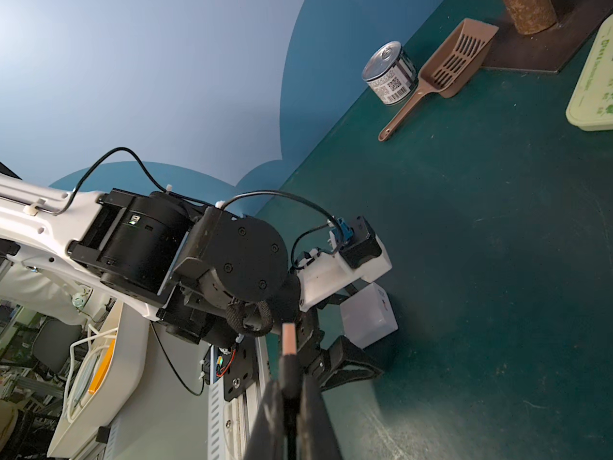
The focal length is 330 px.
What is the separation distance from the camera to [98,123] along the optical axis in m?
0.625

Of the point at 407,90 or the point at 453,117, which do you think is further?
the point at 407,90

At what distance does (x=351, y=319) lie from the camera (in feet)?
1.176

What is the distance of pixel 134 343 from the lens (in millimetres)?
738

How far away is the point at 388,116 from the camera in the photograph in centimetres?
56.9

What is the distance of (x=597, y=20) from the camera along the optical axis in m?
0.371

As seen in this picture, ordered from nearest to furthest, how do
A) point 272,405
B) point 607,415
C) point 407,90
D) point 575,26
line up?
point 272,405
point 607,415
point 575,26
point 407,90

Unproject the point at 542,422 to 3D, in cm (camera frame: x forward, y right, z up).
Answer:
(24.8, 16.6, -12.7)

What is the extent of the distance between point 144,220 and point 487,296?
0.309 meters

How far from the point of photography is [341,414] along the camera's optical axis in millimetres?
362

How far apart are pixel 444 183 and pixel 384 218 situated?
8.7 centimetres

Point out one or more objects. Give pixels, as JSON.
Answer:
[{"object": "cable plug", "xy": [288, 345]}]

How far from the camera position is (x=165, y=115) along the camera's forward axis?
0.644 m

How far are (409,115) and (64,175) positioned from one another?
0.697 m

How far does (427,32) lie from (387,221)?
0.389 metres

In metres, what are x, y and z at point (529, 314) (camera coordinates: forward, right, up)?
(0.285, 0.183, -0.064)

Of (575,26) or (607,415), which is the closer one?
(607,415)

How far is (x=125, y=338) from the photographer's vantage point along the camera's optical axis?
2.378 ft
